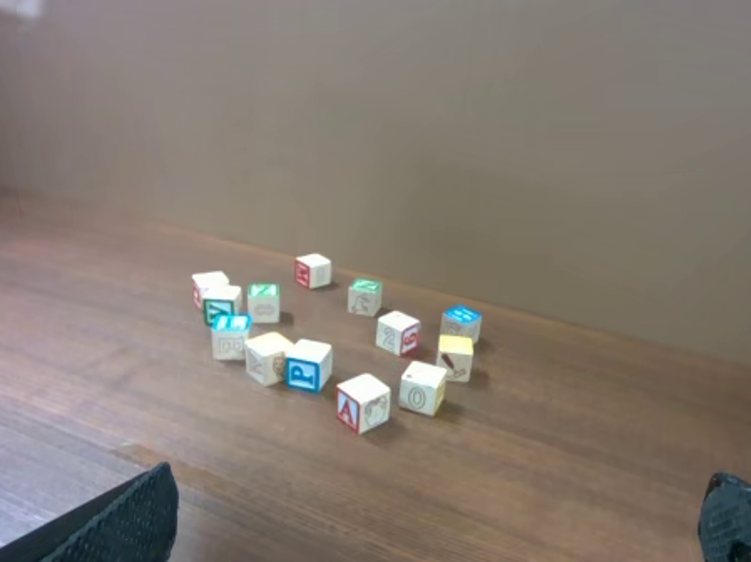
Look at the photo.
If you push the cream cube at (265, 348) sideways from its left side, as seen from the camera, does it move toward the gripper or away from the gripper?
Toward the gripper
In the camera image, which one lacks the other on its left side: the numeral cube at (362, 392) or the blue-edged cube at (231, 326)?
The blue-edged cube
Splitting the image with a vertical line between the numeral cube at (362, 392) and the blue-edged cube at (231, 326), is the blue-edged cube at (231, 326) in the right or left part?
Left
